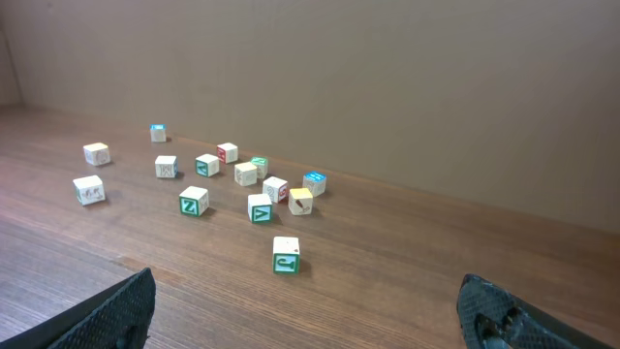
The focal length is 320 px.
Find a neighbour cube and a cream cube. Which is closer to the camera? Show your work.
Neighbour cube: pixel (259, 202), depth ~ 44.5 cm
Cream cube: pixel (95, 150), depth ~ 55.2 cm
Depths: 44.5 < 55.2
Closer: neighbour cube
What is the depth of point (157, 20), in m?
0.648
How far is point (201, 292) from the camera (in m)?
0.327
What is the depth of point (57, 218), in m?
0.412
